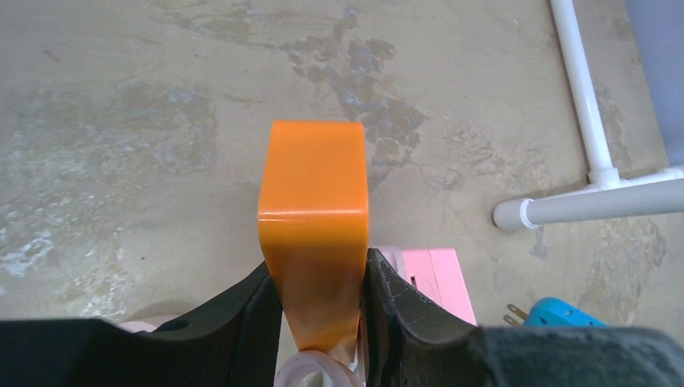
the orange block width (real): 3 cm.
